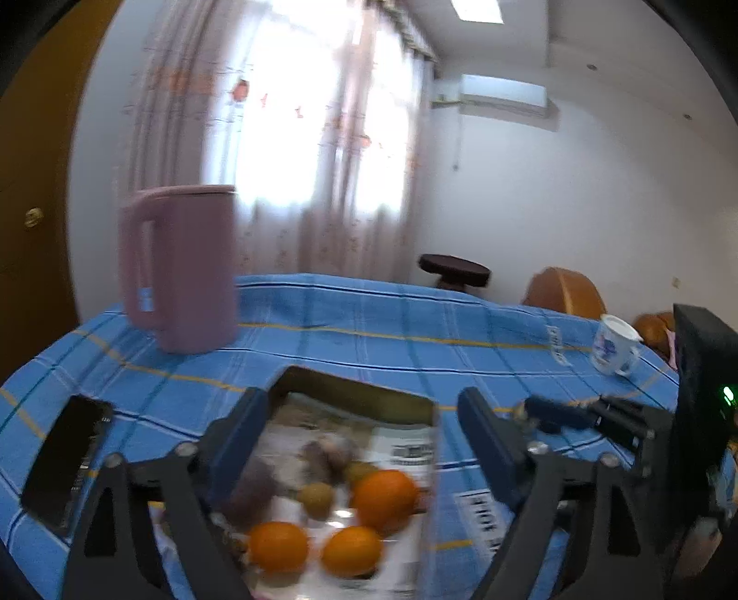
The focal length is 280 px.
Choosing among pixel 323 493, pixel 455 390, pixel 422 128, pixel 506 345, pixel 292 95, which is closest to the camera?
pixel 323 493

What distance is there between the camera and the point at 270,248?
120.8 cm

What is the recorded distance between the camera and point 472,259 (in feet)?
8.058

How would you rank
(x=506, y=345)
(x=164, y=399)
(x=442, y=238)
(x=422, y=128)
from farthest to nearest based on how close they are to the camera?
1. (x=442, y=238)
2. (x=422, y=128)
3. (x=506, y=345)
4. (x=164, y=399)

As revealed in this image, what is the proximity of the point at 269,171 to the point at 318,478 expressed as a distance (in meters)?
1.201

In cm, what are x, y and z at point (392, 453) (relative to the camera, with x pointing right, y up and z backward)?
(2.8, -12.3, -22.9)

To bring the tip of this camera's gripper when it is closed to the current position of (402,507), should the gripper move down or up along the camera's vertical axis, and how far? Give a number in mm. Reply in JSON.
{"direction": "down", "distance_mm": 86}

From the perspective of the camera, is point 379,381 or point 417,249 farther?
point 417,249

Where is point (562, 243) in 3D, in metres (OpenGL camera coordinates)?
(1.800, 0.650, -1.990)

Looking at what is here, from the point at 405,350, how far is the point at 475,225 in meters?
2.361

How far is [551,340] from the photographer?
0.457 metres

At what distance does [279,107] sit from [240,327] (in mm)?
1065

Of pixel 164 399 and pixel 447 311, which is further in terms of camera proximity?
pixel 447 311

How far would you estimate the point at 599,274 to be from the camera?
186.1 centimetres

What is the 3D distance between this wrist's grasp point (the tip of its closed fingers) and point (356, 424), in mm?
147

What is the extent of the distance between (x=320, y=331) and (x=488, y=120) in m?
2.706

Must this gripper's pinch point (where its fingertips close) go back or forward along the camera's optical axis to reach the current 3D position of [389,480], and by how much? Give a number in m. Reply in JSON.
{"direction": "forward", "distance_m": 0.028}

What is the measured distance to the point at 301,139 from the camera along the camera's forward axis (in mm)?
1119

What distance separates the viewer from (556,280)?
1335mm

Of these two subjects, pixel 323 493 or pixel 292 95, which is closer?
pixel 323 493

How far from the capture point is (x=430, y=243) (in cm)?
259.2

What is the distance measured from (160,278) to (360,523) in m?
0.331

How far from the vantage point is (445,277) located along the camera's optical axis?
2139 mm

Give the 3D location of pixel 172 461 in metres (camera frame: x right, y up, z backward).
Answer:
(-0.056, -0.043, -0.062)

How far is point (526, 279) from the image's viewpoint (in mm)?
2249

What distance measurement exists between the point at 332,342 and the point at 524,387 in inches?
11.34

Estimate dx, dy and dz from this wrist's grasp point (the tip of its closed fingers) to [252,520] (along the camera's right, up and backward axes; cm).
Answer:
(-6.7, -9.3, -0.2)
